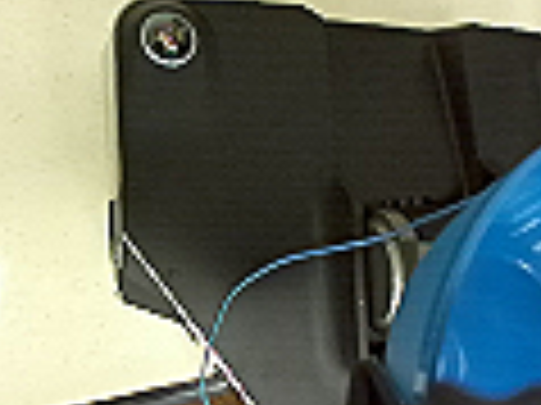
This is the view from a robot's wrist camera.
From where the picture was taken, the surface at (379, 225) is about 37.4 cm away.
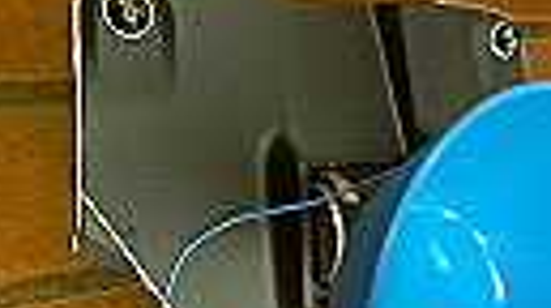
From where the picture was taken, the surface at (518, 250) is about 18.3 cm away.
